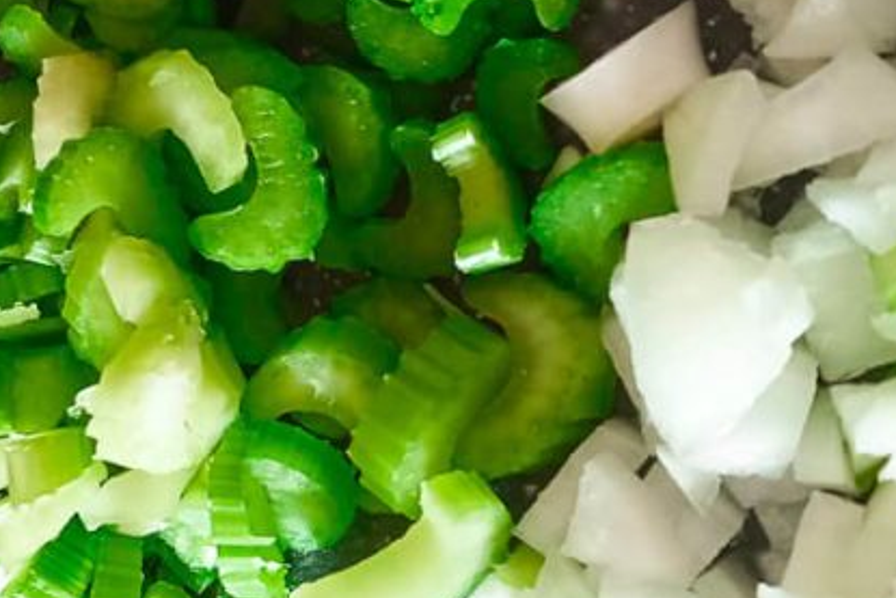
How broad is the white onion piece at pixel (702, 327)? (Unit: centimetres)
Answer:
1.9 cm
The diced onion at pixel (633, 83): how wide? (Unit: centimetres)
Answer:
1.0 cm
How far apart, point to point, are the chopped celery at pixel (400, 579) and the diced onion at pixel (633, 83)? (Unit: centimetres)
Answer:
6.2 cm
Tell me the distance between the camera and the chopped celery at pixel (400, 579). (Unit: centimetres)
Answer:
33.5 cm
